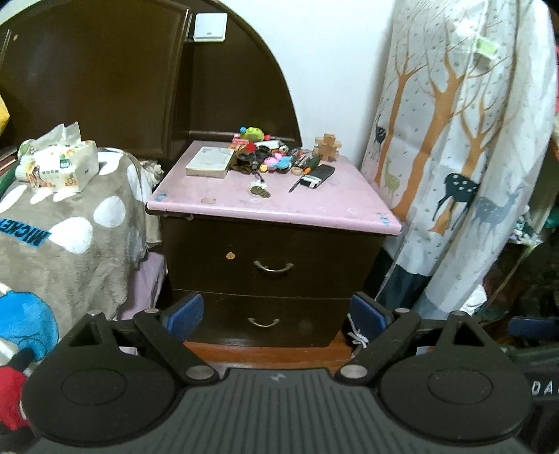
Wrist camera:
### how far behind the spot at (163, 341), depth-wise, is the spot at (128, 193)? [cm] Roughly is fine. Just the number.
38

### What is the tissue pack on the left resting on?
It is resting on a grey fabric cover with white spots.

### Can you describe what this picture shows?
A gripper with two dark fingers and blue pads points toward a dark wooden chest of drawers with small items on its pink top, between a spotted grey cover and a curtain with a tree pattern.

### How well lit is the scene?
The pink top and curtain are brightly lit, while the area around the drawers and floor is darker.

